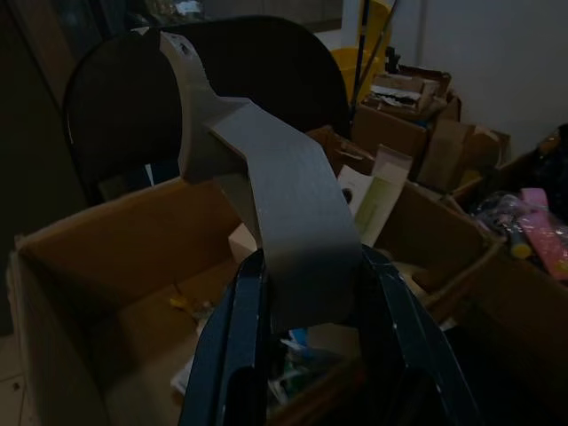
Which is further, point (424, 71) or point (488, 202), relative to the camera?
point (424, 71)

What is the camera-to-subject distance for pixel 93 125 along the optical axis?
0.454 metres

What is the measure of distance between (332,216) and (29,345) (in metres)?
0.308

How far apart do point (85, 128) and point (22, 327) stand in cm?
25.7

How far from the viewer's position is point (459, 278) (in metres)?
0.335

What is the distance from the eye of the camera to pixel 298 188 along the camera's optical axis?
0.100 metres

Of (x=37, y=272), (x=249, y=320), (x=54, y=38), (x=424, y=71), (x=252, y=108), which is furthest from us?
(x=424, y=71)

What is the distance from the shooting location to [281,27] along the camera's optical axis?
0.496 m

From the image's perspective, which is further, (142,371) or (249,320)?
(142,371)

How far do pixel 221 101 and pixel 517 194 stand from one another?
80.0 centimetres

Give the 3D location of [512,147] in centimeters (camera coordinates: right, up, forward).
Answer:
(63.4, 18.2, 102.3)

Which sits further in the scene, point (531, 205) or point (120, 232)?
point (531, 205)

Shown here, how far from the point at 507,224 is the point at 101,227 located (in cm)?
64.4

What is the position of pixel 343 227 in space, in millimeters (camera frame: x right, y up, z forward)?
(14, -4, 94)

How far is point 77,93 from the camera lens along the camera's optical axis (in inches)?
17.47

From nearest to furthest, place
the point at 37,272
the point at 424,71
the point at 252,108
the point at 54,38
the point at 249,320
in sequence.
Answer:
the point at 249,320 → the point at 252,108 → the point at 37,272 → the point at 54,38 → the point at 424,71

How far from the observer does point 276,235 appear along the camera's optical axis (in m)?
0.090

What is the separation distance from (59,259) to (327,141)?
1.212 ft

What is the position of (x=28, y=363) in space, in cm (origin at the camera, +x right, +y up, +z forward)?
(-19.8, -11.5, 27.2)

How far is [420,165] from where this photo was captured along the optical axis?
107.5 centimetres

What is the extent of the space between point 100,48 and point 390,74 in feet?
2.855

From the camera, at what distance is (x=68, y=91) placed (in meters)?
0.442

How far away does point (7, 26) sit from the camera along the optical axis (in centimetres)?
53.4
